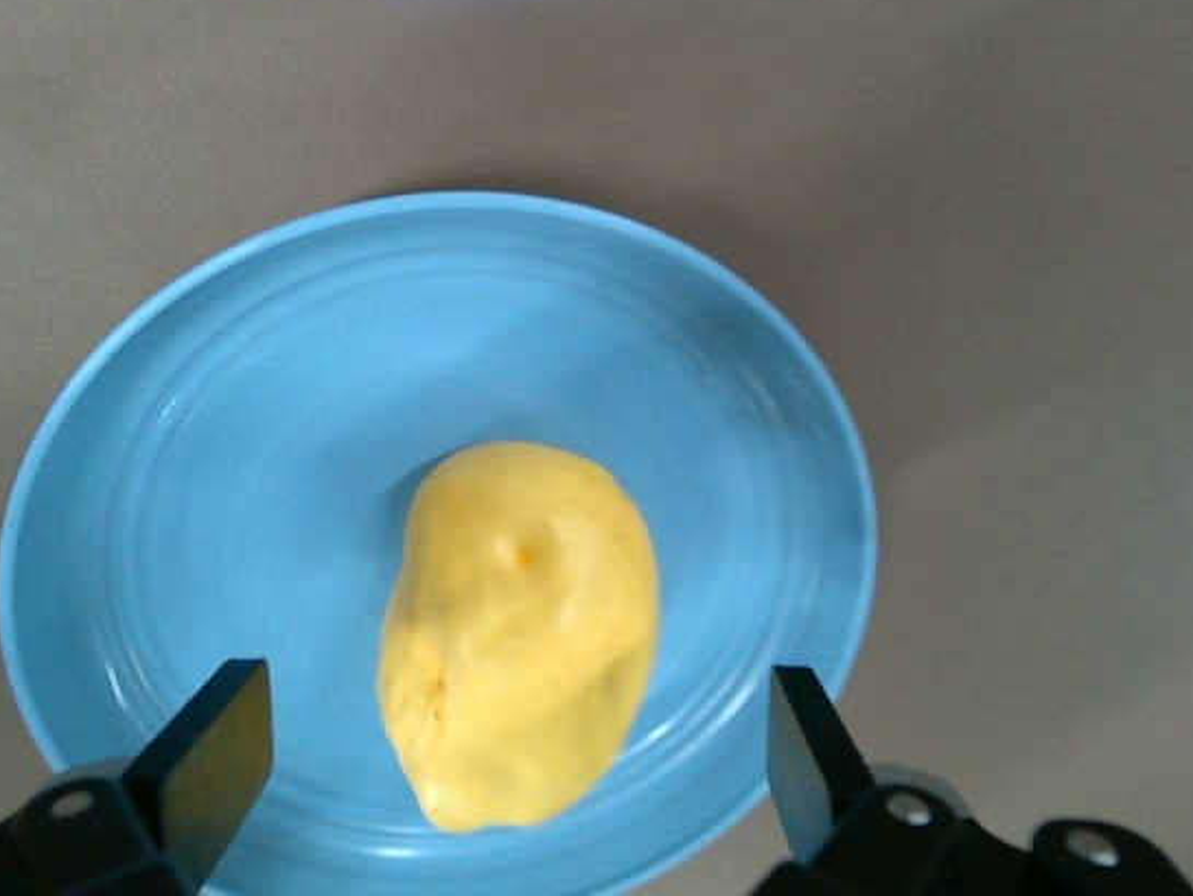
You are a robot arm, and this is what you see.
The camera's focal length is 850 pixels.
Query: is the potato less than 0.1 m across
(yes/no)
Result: Yes.
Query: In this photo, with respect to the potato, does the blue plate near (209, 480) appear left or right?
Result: Left.
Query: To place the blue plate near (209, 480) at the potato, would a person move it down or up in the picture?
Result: Down.
